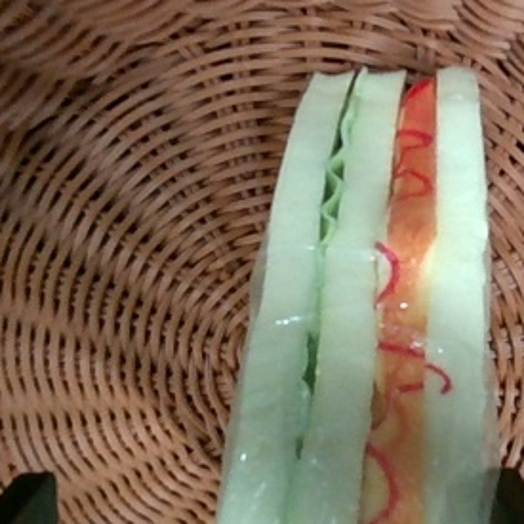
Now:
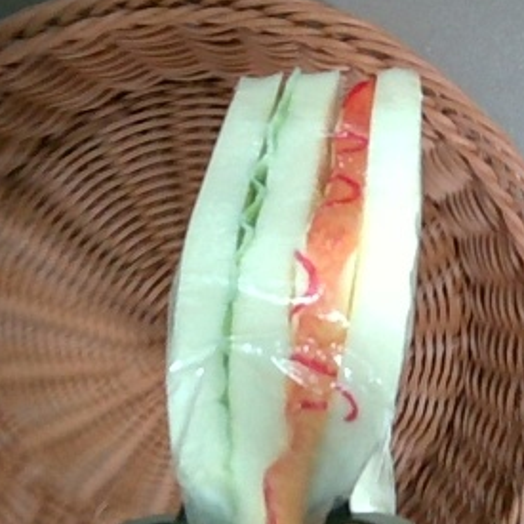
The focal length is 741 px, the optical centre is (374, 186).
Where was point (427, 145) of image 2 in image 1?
out of view
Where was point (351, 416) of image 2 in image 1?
moved
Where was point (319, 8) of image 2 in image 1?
out of view
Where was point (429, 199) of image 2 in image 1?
out of view
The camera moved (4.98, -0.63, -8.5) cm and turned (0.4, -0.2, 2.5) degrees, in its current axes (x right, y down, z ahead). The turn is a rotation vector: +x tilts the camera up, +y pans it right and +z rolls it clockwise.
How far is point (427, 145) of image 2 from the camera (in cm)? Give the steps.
In image 1: out of view, so can't triangulate
Depth by eye ≈ 27.6 cm
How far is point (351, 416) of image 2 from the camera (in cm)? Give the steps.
In image 1: it moved, so can't triangulate
Depth by eye ≈ 12.6 cm
